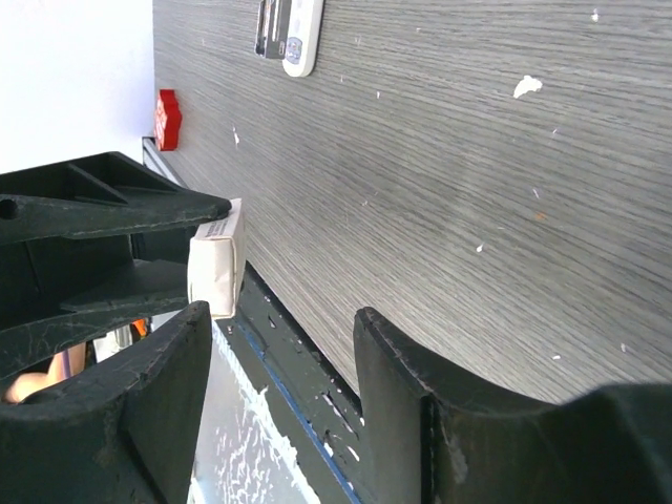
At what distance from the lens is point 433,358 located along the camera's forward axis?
9.7 cm

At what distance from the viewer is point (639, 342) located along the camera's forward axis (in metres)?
0.146

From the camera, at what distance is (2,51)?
1.869ft

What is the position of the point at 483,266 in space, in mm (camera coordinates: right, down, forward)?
(59, 6, 190)

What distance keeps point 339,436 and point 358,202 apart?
0.523 feet

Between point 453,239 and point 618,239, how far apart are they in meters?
0.066

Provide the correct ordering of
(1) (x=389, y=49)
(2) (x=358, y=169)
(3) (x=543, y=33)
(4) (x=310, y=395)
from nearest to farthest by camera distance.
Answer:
(3) (x=543, y=33) → (1) (x=389, y=49) → (2) (x=358, y=169) → (4) (x=310, y=395)

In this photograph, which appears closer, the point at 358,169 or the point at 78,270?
the point at 78,270

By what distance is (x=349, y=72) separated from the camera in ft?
0.813

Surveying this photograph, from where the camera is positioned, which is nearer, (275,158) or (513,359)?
(513,359)

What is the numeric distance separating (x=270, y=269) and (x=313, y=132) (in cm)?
12.8

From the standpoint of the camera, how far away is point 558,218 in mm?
162

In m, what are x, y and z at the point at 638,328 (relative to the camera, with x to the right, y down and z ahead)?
(0.091, 0.023, 0.145)

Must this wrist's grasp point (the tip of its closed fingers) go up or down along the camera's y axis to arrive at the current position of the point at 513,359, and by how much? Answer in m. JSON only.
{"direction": "down", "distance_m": 0.022}

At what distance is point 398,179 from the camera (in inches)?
8.91

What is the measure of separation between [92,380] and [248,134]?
321 millimetres

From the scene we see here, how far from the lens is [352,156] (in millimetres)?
256

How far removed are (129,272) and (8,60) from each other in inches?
22.74

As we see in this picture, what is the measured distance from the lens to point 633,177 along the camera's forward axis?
0.142 m

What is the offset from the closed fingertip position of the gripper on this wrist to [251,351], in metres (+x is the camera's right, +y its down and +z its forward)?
(-0.062, 0.073, 0.271)

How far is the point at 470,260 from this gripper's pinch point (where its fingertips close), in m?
0.089

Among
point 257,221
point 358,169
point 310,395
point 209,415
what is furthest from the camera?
point 209,415

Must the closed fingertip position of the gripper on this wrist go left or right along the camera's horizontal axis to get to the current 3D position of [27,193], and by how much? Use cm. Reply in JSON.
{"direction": "left", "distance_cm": 10.9}

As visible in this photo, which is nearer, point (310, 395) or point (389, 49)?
point (389, 49)

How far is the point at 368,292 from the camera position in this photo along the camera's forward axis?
259mm

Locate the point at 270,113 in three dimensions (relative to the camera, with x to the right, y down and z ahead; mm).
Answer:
(-49, -102, 333)

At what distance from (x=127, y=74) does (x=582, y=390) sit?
724 millimetres
